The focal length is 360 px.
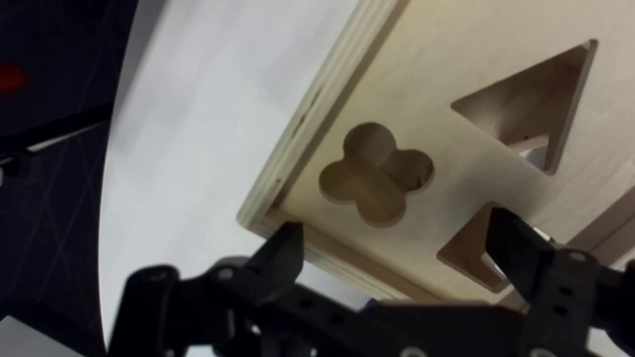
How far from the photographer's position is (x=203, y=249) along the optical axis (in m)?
0.329

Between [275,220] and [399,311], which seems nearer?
[399,311]

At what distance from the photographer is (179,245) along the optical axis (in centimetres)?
33.0

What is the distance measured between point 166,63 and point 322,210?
0.183 metres

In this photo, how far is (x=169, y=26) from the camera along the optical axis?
0.252 m

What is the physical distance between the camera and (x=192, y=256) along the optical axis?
1.094 feet

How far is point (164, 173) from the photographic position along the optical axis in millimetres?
301

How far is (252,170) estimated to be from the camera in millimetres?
291

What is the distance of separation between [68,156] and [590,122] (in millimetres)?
1405

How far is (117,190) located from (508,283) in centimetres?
30.0

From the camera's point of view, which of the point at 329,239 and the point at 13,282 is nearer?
the point at 329,239

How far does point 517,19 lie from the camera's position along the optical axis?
4.67 inches

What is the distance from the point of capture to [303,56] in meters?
0.251

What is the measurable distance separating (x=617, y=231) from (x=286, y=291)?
0.135 m

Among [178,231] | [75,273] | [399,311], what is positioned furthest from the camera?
[75,273]

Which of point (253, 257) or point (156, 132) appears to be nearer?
point (253, 257)

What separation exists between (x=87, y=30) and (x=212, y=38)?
101.3 centimetres

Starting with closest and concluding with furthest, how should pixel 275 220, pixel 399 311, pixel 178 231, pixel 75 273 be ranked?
pixel 399 311, pixel 275 220, pixel 178 231, pixel 75 273

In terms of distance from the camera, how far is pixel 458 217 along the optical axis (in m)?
0.150

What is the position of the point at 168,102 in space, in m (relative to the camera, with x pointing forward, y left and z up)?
(0.274, 0.114, 0.059)

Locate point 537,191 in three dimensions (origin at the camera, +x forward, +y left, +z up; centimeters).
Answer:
(14.2, -8.5, -0.4)

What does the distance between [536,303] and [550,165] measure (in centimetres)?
7.2

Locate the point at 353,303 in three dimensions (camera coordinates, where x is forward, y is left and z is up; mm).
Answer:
(335, -30, -113)
